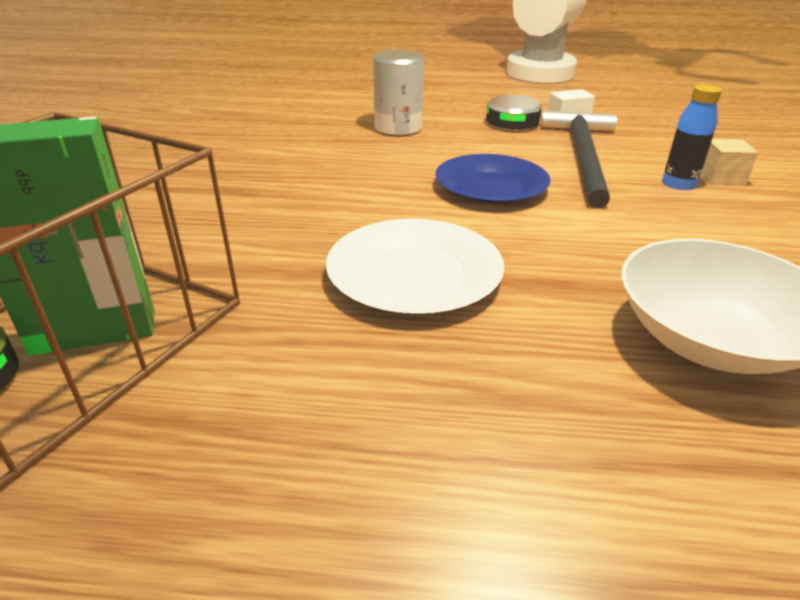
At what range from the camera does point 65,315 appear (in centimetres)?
46.3

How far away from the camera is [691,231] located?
2.139 ft

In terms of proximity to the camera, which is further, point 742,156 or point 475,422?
point 742,156

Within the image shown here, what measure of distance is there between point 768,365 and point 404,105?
2.004 ft

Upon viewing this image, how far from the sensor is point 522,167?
0.764 metres

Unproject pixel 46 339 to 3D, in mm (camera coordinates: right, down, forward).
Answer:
(-284, 32, 470)

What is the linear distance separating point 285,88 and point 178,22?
0.726 meters

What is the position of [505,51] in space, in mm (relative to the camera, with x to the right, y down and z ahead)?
(242, -569, 1342)

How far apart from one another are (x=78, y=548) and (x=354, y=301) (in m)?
0.285

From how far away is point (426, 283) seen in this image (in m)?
0.557

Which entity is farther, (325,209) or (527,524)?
(325,209)

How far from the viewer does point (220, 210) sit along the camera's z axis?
47.8cm

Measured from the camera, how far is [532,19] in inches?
42.52

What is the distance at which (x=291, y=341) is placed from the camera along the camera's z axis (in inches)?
19.35

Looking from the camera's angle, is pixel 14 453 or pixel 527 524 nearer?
pixel 527 524

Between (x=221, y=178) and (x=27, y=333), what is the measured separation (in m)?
0.355

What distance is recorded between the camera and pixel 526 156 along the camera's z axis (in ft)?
2.715
